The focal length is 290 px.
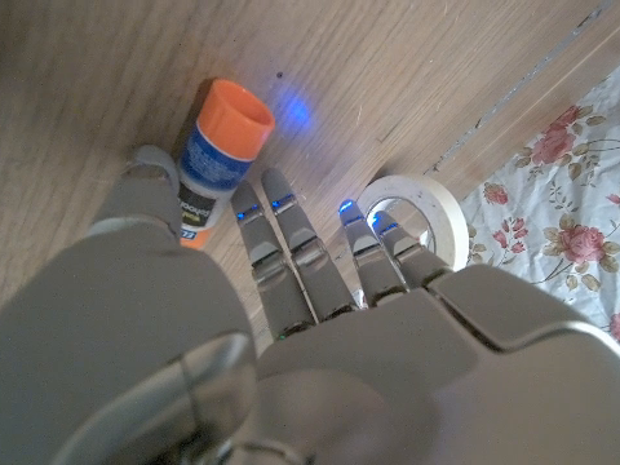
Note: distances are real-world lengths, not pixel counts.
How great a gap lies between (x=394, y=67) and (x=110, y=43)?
0.452 feet

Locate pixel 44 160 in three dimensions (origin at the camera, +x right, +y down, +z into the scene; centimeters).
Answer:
(-9.7, -2.4, 11.7)

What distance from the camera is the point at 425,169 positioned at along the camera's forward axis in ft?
1.046

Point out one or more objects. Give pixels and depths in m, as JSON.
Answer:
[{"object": "tape roll", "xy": [426, 213], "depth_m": 0.226}]

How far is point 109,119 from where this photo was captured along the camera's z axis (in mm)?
116

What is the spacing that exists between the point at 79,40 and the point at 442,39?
177 millimetres

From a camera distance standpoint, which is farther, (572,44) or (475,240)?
(475,240)

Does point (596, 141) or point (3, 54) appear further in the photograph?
point (596, 141)

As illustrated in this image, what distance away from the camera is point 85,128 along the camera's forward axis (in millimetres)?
115

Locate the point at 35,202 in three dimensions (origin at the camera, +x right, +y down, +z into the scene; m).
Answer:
(-0.109, -0.011, 0.128)

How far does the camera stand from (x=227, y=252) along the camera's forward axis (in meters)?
0.236

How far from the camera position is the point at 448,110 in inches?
9.49

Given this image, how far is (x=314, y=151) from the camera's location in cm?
19.2

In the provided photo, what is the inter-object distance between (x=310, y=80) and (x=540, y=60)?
0.845 ft

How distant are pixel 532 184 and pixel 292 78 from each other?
50.1 cm

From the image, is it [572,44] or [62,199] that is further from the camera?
[572,44]

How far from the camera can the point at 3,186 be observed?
0.117m

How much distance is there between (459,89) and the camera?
225 millimetres
